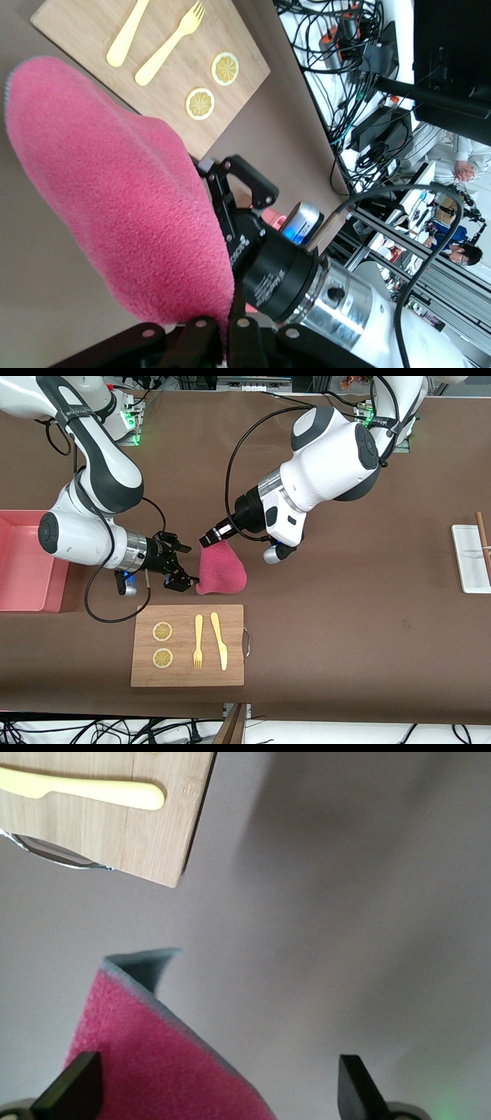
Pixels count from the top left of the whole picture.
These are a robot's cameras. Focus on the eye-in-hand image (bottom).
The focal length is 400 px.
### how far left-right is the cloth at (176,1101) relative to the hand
1.6 centimetres left, more or less.

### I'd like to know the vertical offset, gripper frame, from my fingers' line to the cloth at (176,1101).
Approximately 0.3 centimetres down.

